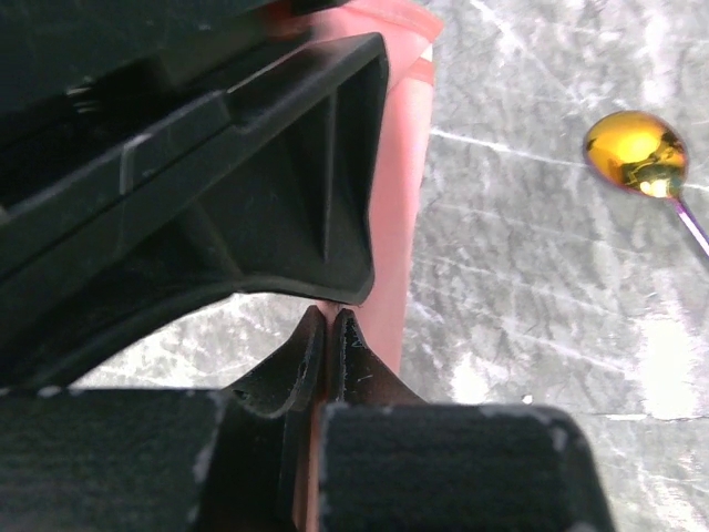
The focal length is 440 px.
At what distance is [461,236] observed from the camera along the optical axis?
268mm

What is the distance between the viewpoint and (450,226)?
10.64 inches

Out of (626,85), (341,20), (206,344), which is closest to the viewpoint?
(341,20)

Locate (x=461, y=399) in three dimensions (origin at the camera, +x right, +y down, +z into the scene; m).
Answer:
(0.067, 0.081, 0.268)

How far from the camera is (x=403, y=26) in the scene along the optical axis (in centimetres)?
13.2

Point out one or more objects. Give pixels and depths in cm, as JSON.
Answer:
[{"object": "spoon", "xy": [634, 153], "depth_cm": 22.6}, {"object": "grey marbled table", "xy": [532, 288], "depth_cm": 25.5}]

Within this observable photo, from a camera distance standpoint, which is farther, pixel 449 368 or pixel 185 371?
pixel 185 371

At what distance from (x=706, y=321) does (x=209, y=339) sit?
314mm

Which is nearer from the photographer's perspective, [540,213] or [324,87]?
[324,87]

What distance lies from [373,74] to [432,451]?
88mm

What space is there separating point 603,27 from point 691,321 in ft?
0.557

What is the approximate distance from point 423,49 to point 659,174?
15.8 cm

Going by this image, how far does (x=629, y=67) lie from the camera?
237mm

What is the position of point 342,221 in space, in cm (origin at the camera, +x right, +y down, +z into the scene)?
(-0.3, -1.3, 11.8)

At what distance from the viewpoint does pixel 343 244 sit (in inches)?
4.68

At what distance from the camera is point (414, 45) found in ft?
0.450

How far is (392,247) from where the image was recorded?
153 mm

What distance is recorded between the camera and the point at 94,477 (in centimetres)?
3.0
